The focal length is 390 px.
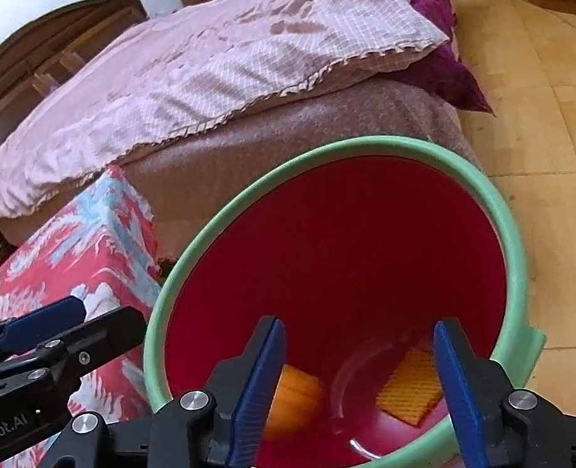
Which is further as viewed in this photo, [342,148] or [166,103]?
[166,103]

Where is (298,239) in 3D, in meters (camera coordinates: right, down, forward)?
(0.009, 0.005, 0.333)

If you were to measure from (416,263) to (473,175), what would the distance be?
5.24 inches

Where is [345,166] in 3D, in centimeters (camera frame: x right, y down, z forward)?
(4.4, -5.2, 29.3)

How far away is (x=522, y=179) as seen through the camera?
85.9cm

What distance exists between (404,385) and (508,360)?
10.04 inches

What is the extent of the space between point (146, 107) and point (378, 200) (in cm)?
70.0

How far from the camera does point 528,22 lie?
4.808 feet

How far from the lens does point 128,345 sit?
0.511 ft

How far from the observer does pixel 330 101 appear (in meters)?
0.562

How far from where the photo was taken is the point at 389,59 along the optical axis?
19.58 inches

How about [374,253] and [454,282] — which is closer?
[454,282]

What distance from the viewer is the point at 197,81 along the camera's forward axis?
2.390 feet

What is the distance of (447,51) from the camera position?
1.706 ft

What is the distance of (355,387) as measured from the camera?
403mm

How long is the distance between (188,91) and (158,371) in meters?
0.645

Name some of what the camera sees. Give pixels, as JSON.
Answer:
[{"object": "yellow mesh sleeve", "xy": [411, 386]}]

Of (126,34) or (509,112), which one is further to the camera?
(126,34)
